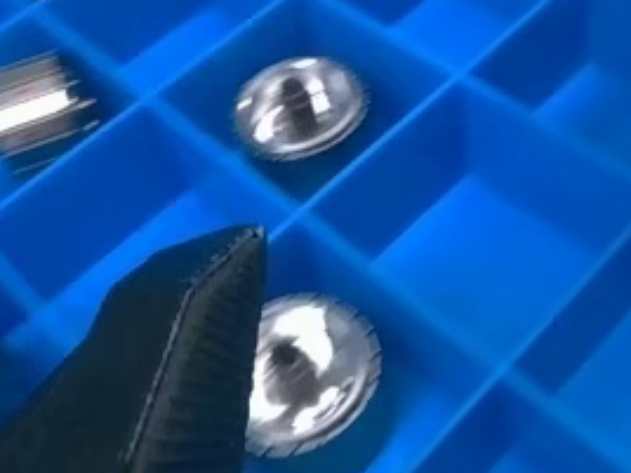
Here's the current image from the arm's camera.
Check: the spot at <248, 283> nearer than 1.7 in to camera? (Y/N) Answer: N
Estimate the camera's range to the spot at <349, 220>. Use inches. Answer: about 8.3 in
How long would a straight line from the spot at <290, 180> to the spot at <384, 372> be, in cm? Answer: about 5.7 cm
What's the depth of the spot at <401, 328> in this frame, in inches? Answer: about 7.5 in
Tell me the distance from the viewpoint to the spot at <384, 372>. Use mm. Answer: about 196 mm
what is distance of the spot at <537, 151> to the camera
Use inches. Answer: about 8.2 in
